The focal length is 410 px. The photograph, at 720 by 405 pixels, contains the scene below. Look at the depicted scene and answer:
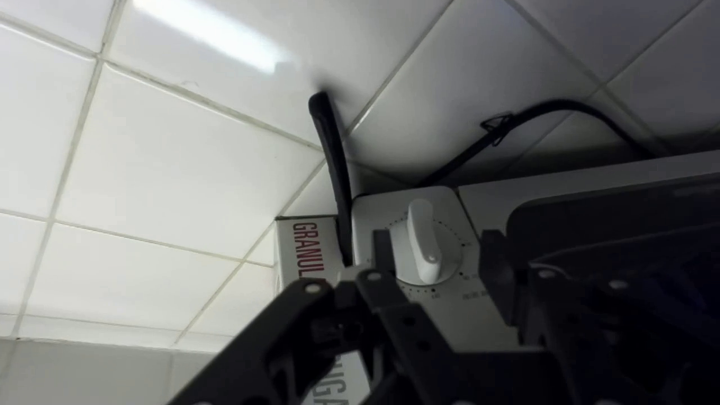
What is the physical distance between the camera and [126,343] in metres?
0.355

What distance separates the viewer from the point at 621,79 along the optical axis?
23.0 cm

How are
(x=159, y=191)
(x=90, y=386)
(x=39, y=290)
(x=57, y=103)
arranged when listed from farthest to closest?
(x=90, y=386)
(x=39, y=290)
(x=159, y=191)
(x=57, y=103)

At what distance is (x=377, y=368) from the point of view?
4.24 inches

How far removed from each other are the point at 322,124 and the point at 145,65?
0.081m

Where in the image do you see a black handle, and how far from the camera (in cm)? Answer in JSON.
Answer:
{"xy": [332, 152], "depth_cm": 21.2}

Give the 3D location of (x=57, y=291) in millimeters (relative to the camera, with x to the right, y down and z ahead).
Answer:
(-210, 59, 284)

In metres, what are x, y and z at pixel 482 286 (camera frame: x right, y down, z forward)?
(0.057, 0.039, 0.197)

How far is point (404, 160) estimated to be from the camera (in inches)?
9.75

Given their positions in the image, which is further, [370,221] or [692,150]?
[692,150]

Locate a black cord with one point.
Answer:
[557,106]

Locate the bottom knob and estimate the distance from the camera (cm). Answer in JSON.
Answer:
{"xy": [424, 242], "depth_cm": 19.5}

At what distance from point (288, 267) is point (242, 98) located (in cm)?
9.9

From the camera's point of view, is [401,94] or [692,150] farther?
[692,150]

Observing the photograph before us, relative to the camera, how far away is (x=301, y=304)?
111 mm

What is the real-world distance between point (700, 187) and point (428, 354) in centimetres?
25.2

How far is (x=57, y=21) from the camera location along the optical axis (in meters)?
0.160

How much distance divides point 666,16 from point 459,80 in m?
0.105

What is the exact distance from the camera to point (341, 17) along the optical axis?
7.00 inches

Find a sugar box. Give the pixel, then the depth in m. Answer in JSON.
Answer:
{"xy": [312, 248], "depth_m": 0.253}

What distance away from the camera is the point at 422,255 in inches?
7.49
